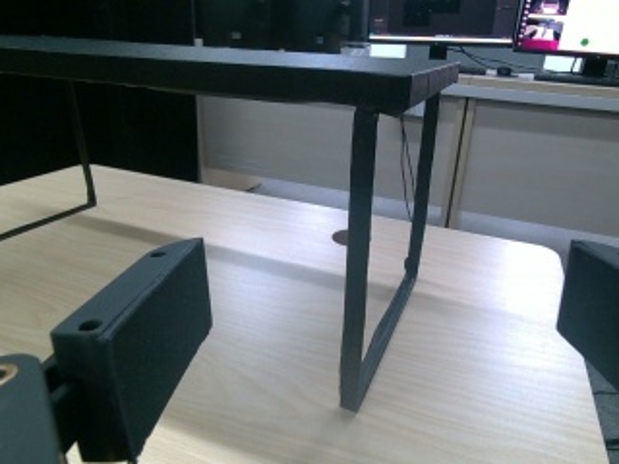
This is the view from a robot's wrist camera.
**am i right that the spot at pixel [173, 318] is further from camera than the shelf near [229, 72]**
nope

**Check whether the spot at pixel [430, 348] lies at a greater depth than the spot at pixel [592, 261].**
yep

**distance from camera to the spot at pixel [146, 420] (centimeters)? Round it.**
7

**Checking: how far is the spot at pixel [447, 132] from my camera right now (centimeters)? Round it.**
176

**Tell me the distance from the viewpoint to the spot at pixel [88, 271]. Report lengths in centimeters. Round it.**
45

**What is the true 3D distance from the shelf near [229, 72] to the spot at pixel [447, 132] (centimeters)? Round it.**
170

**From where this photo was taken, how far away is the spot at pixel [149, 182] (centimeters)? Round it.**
73

